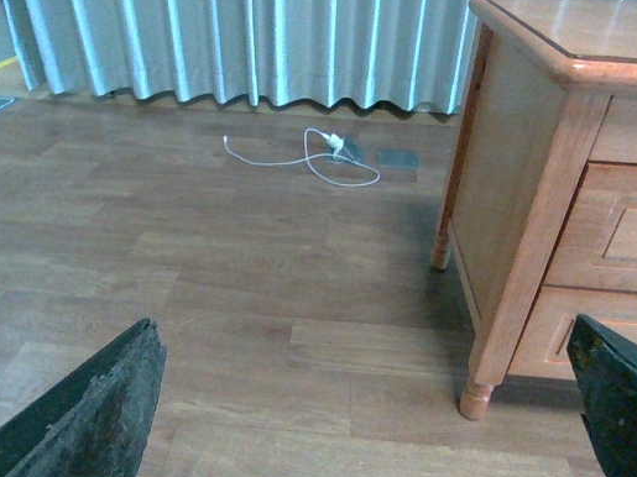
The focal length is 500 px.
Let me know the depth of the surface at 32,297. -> About 0.89 metres.
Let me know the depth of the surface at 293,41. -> About 1.58 metres.
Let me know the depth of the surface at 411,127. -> About 1.64 metres.
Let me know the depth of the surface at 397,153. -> About 1.46 metres.
